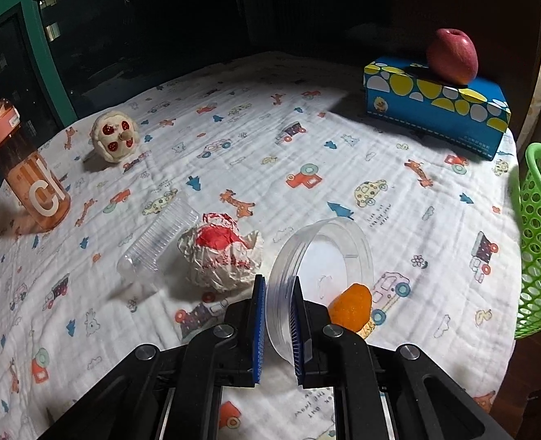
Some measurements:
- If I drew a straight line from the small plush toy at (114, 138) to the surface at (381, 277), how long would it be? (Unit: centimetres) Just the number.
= 39.7
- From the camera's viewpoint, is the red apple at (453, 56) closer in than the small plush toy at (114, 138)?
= Yes.
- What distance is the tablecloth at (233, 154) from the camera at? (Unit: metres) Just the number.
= 0.323
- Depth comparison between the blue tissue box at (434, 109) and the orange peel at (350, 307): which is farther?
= blue tissue box
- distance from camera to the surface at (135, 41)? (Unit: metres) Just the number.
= 0.430
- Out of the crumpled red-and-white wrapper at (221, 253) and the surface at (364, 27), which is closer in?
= crumpled red-and-white wrapper at (221, 253)
